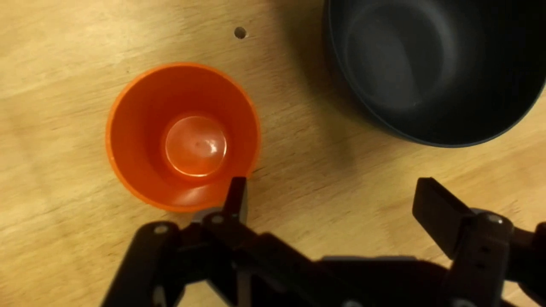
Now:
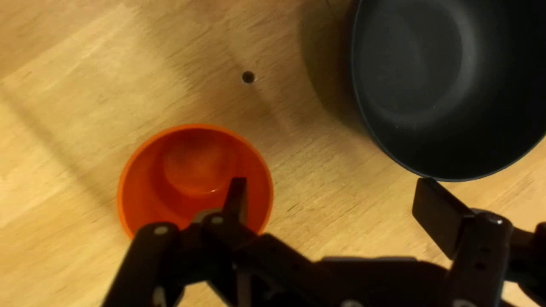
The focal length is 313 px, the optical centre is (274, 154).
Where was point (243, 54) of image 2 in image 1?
[239, 12]
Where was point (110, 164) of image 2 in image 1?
[89, 77]
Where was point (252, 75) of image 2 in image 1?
[244, 32]
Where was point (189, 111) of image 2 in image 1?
[178, 48]
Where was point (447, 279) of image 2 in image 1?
on the gripper
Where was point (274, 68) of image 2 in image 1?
[265, 31]
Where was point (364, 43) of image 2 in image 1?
[352, 29]
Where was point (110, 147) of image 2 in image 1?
[94, 61]
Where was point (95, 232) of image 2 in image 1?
[51, 141]
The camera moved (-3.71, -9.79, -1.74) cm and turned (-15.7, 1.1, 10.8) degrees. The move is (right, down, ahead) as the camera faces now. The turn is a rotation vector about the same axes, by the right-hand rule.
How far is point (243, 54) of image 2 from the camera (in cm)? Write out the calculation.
Match in image 1: (239, 12)
Lens distortion: small
Without the rotation = (239, 12) rotated by (15.7, -1.1, -10.8) degrees = (186, -97)
Parallax in y = -97 - 54 = -151 px
Pixels from centre = -97 - 154 = -251 px
Depth = (focal length × move down - pixels from centre × move ahead) / parallax = (313 × (-9.79) - (-251) × (-1.74)) / (-151) = (-3064.27 - 436.74) / (-151) = -3501.01 / (-151) = 23.2 cm
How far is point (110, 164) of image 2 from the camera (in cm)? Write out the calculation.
Match in image 1: (89, 77)
Lens distortion: small
Without the rotation = (89, 77) rotated by (15.7, -1.1, -10.8) degrees = (41, 19)
Parallax in y = 19 - 164 = -145 px
Pixels from centre = 19 - 154 = -135 px
Depth = (focal length × move down - pixels from centre × move ahead) / parallax = (313 × (-9.79) - (-135) × (-1.74)) / (-145) = (-3064.27 - 234.9) / (-145) = -3299.17 / (-145) = 22.8 cm
